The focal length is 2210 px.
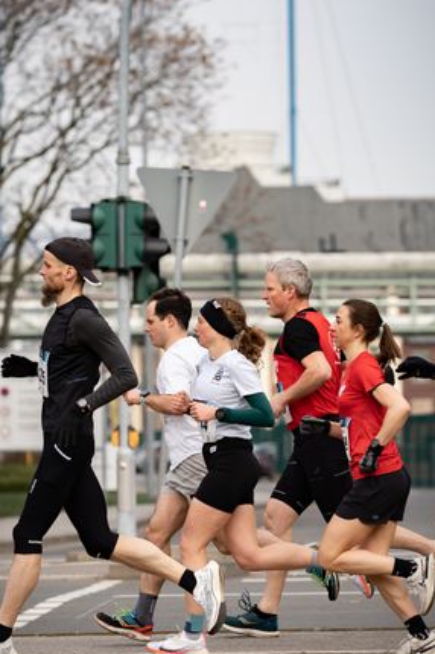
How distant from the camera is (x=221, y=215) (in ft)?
234

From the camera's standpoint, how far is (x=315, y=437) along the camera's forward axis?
37.9 ft

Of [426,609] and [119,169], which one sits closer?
[426,609]

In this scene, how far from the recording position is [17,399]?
109ft

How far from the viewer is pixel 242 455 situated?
1069 centimetres

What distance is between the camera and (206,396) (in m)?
10.6

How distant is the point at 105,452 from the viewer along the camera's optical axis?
2902 centimetres

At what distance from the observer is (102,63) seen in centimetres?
4480

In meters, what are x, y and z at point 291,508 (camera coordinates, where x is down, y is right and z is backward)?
(0.97, 0.39, -11.81)

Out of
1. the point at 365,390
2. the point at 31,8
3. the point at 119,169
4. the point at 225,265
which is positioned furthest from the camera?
the point at 225,265

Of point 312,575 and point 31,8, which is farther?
point 31,8

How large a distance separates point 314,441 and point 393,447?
1.44 meters

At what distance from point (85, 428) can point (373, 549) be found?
1.51m

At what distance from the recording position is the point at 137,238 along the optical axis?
18.7 meters

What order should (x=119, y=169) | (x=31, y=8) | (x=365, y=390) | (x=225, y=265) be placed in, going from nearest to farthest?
(x=365, y=390), (x=119, y=169), (x=31, y=8), (x=225, y=265)

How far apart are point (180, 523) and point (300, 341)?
120cm

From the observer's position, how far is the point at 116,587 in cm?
1586

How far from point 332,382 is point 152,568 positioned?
1.72 m

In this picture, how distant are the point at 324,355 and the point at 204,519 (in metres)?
1.17

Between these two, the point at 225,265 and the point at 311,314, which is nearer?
the point at 311,314

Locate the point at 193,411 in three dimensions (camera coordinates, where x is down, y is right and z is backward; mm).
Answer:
(394, -110, -10328)

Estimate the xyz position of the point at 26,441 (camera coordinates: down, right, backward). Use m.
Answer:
(1.72, -2.86, -33.11)

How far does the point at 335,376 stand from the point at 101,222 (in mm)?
7328
